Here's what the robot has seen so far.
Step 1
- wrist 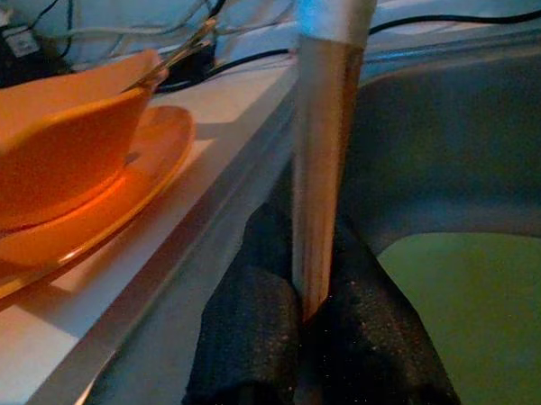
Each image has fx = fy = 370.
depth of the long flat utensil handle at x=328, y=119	56 mm
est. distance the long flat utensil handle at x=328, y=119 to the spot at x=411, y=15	373 mm
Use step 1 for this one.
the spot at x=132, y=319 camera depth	129 mm
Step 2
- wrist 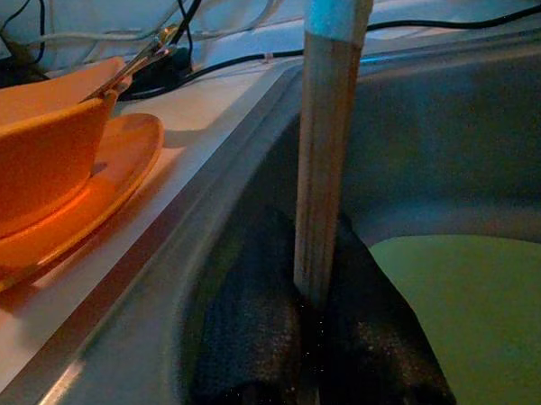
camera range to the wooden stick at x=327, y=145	59 mm
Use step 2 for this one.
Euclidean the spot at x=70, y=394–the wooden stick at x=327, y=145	106 mm
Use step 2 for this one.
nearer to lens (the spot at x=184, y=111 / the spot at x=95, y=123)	The spot at x=95, y=123
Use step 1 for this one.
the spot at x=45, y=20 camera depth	514 mm
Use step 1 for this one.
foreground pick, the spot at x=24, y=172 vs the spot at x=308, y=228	The spot at x=308, y=228
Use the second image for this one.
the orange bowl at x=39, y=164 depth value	174 mm
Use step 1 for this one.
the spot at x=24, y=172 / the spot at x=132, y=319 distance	89 mm
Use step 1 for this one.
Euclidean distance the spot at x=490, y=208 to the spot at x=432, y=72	140 mm
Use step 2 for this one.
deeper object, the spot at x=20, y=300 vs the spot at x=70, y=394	The spot at x=20, y=300
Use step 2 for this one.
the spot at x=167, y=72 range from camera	417 mm
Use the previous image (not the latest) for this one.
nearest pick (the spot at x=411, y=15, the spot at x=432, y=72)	The spot at x=432, y=72
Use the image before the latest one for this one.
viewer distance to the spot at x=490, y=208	334 mm
